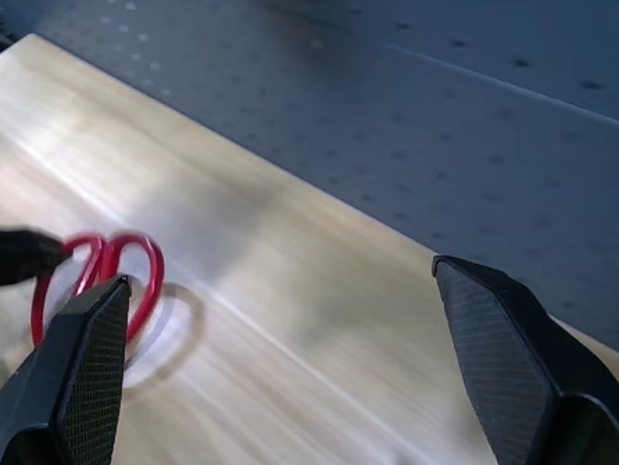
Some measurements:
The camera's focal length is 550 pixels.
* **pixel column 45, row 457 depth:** 8 cm
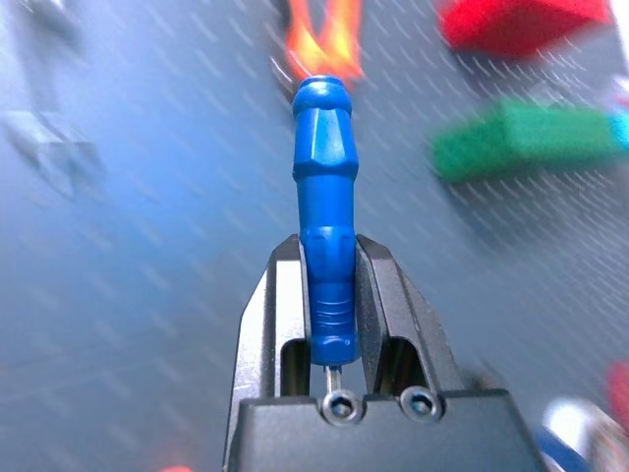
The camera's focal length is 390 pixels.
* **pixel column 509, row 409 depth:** 9 cm
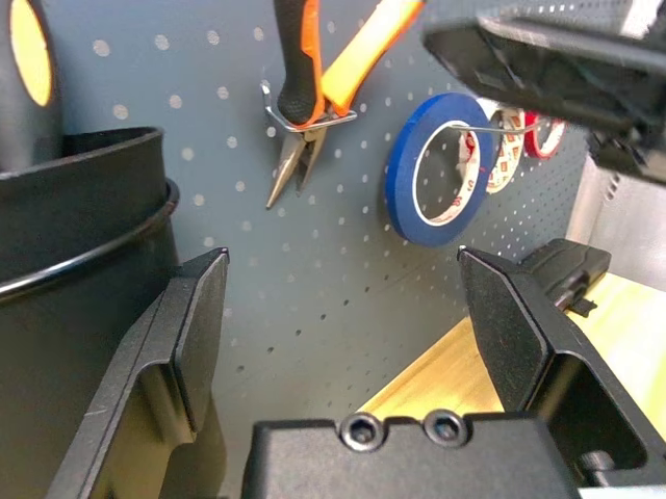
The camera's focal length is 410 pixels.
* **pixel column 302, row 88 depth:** 19 cm
